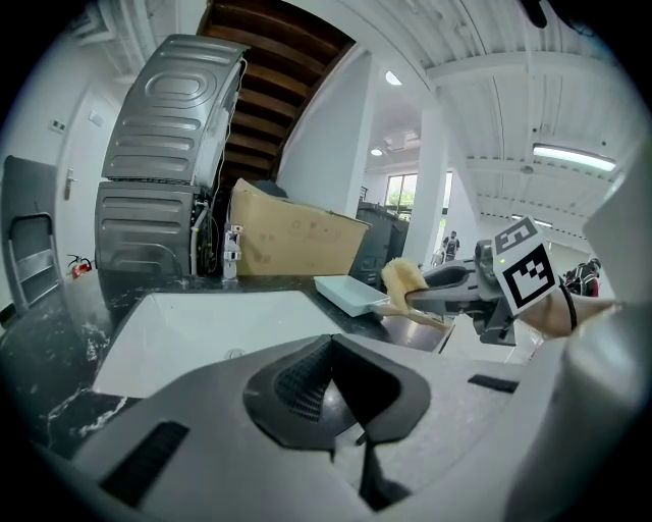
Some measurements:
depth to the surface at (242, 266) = 51 cm
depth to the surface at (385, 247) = 142 cm
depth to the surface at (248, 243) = 49 cm
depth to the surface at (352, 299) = 47 cm
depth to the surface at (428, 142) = 120 cm
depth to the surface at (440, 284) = 22 cm
